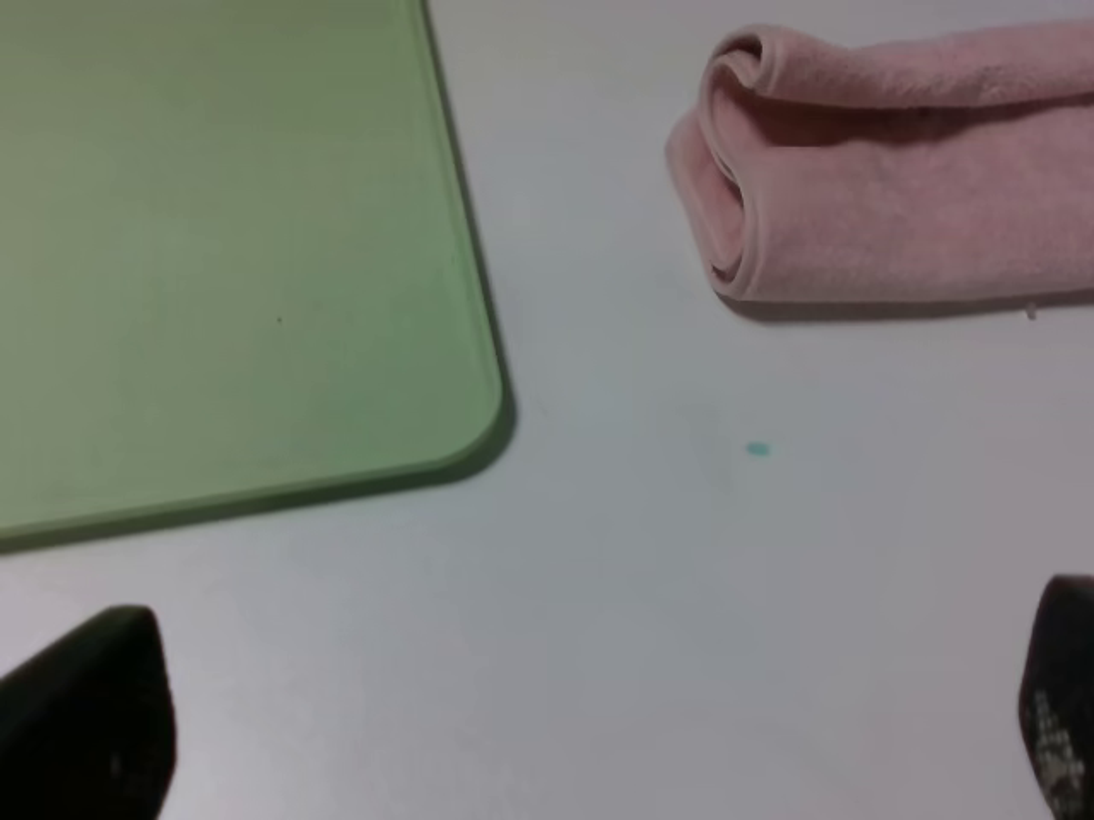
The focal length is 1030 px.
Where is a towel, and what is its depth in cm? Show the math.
Position in the image: (894, 171)
Edges: (879, 46), (883, 301)
Span in the image = sqrt((883 - 879)**2 + (301 - 46)**2) = 255 px
Actual span ~ 9.6 cm
Depth = focal length * actual span / span in the image = 1030 * 9.6 / 255 = 38.8 cm
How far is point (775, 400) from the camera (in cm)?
37.0
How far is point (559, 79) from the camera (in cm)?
44.5
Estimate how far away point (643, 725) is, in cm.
31.2
